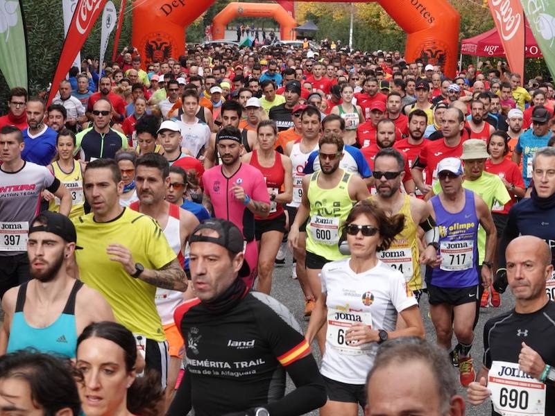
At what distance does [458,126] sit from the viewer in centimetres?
1031

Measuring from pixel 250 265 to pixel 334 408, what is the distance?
287 centimetres

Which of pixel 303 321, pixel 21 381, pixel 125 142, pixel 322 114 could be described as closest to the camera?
pixel 21 381

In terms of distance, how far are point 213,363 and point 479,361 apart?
4458mm

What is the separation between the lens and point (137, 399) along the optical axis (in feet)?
12.3

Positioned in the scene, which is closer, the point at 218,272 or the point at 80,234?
the point at 218,272

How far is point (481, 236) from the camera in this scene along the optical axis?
841 cm

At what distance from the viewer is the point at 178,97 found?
1528 centimetres

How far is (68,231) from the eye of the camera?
4734 mm

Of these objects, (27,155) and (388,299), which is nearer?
(388,299)

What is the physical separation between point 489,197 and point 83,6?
8253mm

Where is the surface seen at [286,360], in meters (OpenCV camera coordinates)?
(0.03, 0.58, 3.93)

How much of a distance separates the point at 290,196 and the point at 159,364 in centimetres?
369

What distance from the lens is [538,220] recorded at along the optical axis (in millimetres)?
6645

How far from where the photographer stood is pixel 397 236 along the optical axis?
22.8ft

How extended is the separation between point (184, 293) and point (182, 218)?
549 mm

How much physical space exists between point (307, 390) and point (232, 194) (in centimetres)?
439

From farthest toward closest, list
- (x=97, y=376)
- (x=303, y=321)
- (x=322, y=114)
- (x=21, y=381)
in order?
(x=322, y=114)
(x=303, y=321)
(x=97, y=376)
(x=21, y=381)

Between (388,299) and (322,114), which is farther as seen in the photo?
(322,114)

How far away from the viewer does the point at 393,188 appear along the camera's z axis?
6835 millimetres

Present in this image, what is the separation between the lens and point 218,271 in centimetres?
392

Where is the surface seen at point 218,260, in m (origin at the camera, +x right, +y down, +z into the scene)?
(-0.23, 0.20, 3.95)

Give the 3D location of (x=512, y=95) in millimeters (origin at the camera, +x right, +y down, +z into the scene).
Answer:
(4210, -2021, 18406)
